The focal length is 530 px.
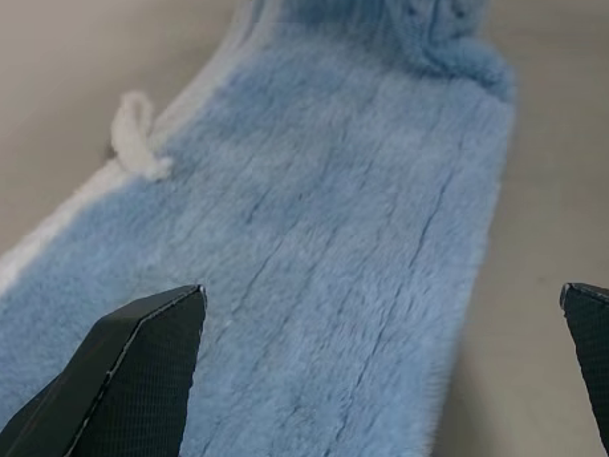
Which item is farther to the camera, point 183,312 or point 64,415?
point 183,312

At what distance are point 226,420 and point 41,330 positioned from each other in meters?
0.051

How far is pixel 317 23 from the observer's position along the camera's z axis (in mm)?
205

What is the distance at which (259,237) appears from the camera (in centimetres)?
14.0

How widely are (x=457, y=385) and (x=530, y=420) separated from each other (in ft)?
0.057

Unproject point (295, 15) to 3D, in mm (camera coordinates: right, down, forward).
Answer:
(-3, -82, 206)

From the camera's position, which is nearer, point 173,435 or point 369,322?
point 173,435

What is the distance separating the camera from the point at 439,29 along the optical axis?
18.9 cm

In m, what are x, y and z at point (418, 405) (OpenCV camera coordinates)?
(0.024, 0.038, 0.108)

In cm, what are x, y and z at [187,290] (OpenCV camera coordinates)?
(-2.1, 1.1, 9.7)

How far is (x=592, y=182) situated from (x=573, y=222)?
0.021 meters

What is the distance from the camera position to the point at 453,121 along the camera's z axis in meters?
0.172

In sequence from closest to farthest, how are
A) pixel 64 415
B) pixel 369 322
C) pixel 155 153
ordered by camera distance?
pixel 64 415 < pixel 369 322 < pixel 155 153

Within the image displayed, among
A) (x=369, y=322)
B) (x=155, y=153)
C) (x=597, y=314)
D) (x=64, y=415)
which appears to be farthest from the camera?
(x=155, y=153)

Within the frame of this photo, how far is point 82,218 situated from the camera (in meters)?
0.148

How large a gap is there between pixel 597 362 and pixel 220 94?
5.59 inches

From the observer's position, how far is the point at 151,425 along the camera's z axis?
3.00 inches

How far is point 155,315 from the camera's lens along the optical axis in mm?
80

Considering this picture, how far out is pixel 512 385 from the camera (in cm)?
11.5

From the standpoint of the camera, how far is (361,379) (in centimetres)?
11.0

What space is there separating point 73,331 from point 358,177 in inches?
3.37

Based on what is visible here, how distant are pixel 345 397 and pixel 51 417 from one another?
6.1 centimetres

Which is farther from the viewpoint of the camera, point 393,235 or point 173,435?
point 393,235
